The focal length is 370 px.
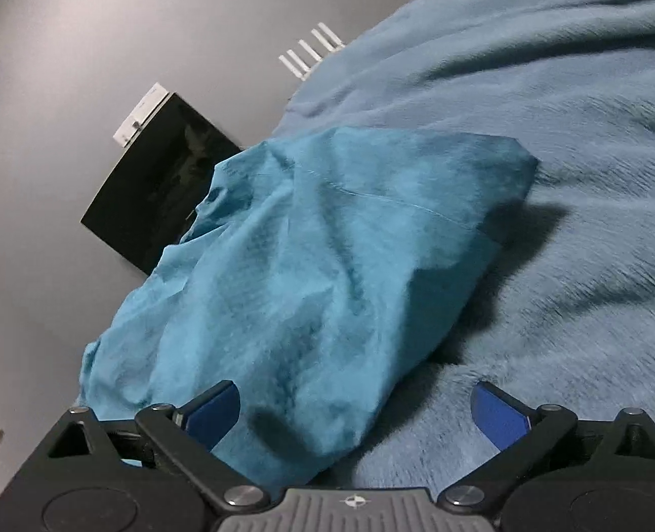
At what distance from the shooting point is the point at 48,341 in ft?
6.687

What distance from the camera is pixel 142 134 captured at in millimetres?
1636

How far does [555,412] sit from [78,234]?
2370mm

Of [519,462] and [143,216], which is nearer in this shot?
[519,462]

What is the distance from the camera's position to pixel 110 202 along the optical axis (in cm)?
168.9

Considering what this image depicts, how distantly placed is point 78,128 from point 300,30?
4.317 feet

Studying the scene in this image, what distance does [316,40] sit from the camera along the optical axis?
5.801 feet

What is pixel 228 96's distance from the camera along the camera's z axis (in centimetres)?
180.8

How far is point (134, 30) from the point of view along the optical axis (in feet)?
5.220

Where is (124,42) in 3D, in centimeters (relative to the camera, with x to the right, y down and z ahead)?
(-111.6, -123.2, 160.4)

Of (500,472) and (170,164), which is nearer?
(500,472)

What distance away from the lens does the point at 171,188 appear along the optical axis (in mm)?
1754

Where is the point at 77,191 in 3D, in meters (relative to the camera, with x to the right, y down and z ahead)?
(-1.427, -0.450, 1.818)

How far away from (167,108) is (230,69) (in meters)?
0.395

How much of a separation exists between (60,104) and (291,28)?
4.431 ft

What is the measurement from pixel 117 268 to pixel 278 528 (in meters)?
2.288

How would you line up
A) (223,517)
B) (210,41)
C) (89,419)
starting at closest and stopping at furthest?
(223,517) → (89,419) → (210,41)

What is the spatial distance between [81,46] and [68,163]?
0.686 meters

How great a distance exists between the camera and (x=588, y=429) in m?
0.074

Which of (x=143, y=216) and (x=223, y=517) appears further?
(x=143, y=216)

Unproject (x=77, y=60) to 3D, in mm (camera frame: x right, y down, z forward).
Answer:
(-1417, -1184, 1573)

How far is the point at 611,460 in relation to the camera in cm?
5.3

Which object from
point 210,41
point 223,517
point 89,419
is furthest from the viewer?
point 210,41
